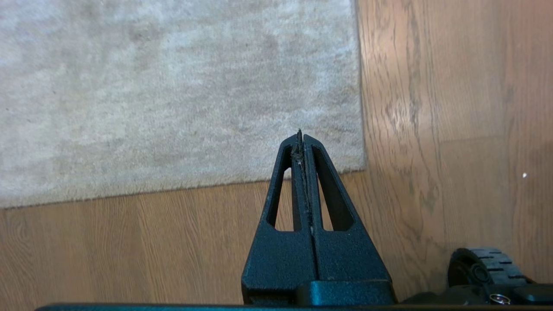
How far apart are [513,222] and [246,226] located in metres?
0.545

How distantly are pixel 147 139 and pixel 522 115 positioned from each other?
2.495ft

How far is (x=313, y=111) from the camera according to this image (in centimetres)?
55.4

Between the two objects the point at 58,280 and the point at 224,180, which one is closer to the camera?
the point at 224,180

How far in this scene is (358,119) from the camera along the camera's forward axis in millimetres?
554

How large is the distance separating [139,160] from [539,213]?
82.8cm

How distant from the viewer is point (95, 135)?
1.957ft

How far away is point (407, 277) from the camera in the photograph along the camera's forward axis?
583mm

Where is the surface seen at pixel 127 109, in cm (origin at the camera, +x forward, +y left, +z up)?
(58.7, 31.4, 11.0)

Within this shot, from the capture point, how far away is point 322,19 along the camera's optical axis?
54.6 centimetres

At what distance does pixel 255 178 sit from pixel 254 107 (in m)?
0.145

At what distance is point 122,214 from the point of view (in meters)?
0.615

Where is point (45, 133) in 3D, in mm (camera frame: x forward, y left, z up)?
(602, 501, 63)

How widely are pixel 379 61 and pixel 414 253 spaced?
40.1 centimetres

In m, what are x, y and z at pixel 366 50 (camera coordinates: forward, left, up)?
(0.557, -0.181, 0.223)

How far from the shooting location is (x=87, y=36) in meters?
0.579

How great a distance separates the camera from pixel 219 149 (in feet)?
1.897

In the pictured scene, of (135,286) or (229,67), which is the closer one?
(229,67)

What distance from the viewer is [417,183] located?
0.569 m

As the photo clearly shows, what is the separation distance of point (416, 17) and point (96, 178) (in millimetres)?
743
